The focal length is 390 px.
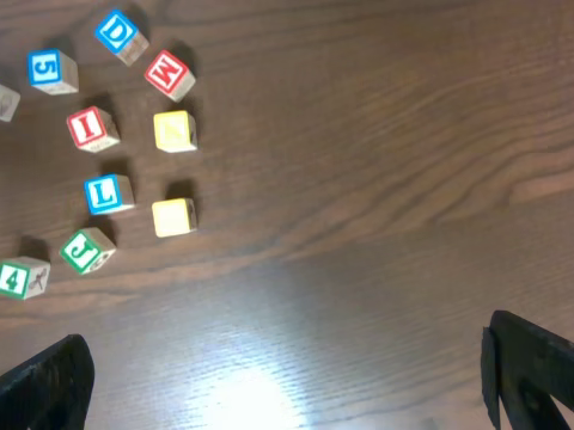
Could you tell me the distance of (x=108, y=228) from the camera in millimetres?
375

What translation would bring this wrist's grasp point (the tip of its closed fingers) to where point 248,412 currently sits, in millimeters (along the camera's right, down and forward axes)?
(-35, 159, 282)

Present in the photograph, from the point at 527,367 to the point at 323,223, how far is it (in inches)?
11.61

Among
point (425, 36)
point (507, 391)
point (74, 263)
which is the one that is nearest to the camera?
point (507, 391)

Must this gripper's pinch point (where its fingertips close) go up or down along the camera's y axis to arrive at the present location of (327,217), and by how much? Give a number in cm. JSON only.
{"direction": "up", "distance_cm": 3.2}

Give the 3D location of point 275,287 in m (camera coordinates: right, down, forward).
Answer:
(-0.011, 0.070, 0.374)

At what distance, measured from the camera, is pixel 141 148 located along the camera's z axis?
373mm

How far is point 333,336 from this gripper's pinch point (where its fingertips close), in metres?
0.296

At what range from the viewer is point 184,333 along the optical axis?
376 mm

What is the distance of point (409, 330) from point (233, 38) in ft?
1.073

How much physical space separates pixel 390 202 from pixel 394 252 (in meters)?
0.048

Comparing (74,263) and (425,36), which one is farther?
(425,36)

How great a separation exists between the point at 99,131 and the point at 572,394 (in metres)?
0.366

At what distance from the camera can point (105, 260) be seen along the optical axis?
0.372 meters

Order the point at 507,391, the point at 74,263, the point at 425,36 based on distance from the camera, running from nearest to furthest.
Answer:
the point at 507,391 → the point at 74,263 → the point at 425,36

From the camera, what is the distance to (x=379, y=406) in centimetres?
37.6

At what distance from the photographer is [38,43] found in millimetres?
372

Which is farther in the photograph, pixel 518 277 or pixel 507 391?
pixel 518 277

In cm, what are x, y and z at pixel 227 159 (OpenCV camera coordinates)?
(-5.7, -5.4, 37.3)

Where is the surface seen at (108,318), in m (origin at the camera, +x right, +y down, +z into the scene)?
(-0.176, 0.102, 0.377)

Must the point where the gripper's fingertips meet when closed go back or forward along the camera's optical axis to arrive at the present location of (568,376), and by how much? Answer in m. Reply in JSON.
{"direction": "back", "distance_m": 0.027}

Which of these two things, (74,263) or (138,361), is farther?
(138,361)

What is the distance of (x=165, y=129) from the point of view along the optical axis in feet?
1.120

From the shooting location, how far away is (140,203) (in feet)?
1.228

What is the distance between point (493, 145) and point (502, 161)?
1.8cm

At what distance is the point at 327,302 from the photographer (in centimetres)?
37.4

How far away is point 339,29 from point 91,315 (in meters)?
0.369
